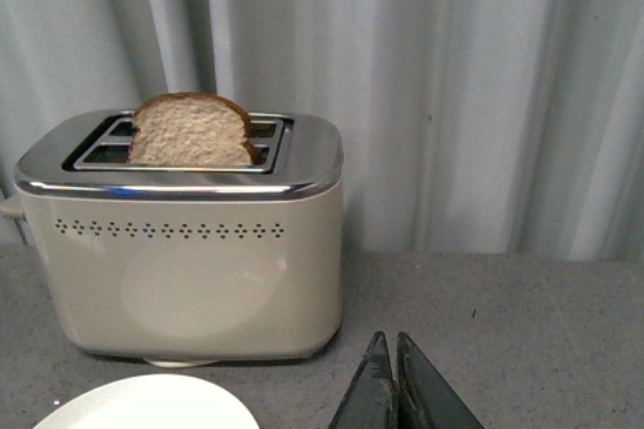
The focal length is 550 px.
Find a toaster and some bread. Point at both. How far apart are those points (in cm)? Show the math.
Toaster: pixel (175, 264), depth ≈ 41.9 cm
Bread: pixel (182, 128), depth ≈ 43.1 cm
Offset across the image ≈ 10.6 cm
Depth offset = 43.1 - 41.9 = 1.2 cm
Total distance = √(offset across the image² + depth offset²) = √(10.6² + 1.2²) = 10.7 cm
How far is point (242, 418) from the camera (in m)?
0.420
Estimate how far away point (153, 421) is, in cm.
43.1
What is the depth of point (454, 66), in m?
0.577
